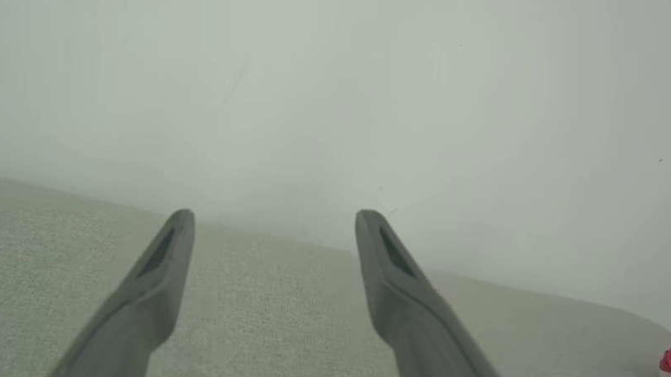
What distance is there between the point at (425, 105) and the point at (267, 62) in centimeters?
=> 20.8
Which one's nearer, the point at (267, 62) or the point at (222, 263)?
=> point at (222, 263)
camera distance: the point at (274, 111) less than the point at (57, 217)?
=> no
